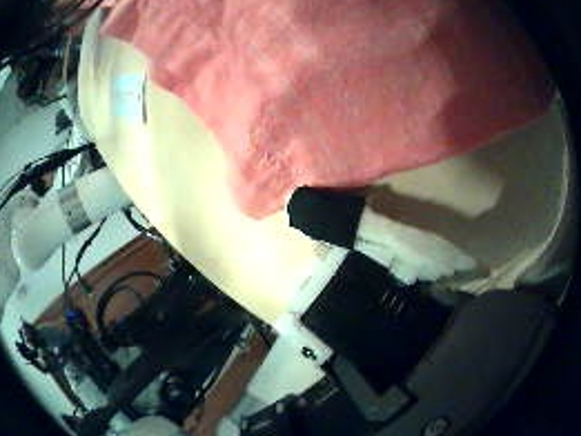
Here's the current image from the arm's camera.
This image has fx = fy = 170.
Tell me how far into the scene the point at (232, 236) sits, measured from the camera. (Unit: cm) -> Somewhere near 10.3 centimeters.
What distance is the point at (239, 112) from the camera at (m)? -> 0.057 meters, roughly.
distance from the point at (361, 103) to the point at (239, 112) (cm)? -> roughly 4.5 centimeters
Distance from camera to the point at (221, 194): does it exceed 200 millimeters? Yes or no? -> No
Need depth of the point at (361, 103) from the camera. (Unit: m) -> About 0.041 meters from the camera.
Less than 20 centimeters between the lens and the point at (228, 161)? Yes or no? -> Yes
